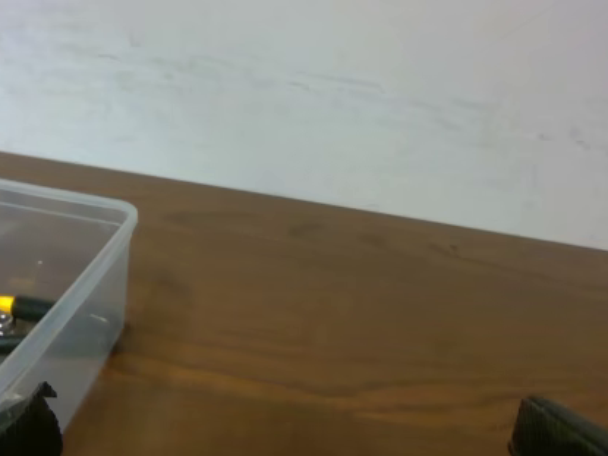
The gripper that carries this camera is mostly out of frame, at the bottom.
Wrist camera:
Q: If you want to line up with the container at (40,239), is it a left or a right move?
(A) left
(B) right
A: (A)
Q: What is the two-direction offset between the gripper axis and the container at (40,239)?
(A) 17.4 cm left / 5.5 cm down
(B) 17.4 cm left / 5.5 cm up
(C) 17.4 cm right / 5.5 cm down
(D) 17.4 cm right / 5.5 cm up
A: (A)
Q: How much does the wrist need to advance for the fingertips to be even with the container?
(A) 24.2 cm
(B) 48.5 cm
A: (A)
